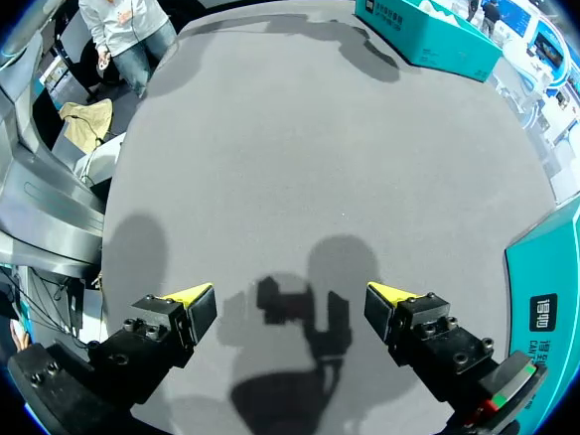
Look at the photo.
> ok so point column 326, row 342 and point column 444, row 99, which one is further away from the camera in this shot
Point column 444, row 99.
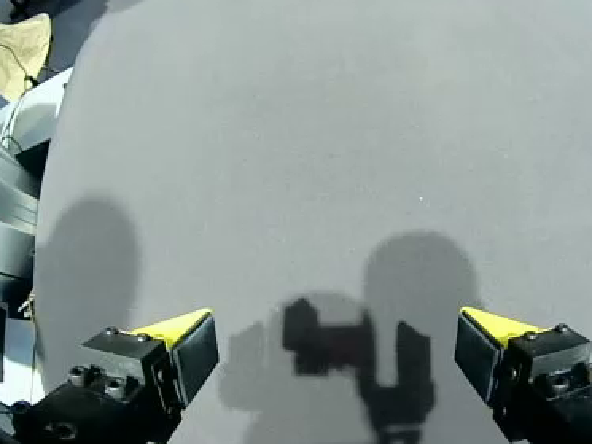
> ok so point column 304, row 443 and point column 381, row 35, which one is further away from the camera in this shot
Point column 381, row 35.
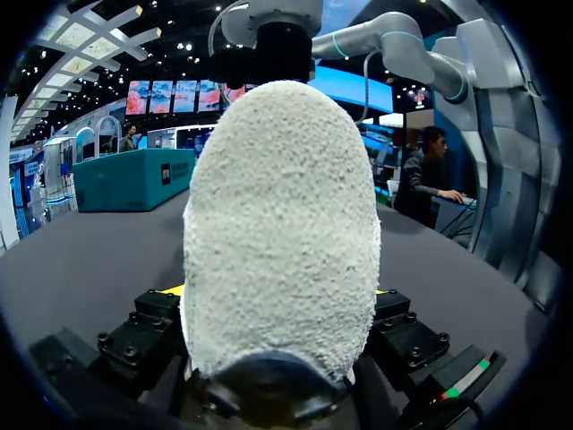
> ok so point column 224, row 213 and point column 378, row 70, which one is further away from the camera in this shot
Point column 378, row 70.
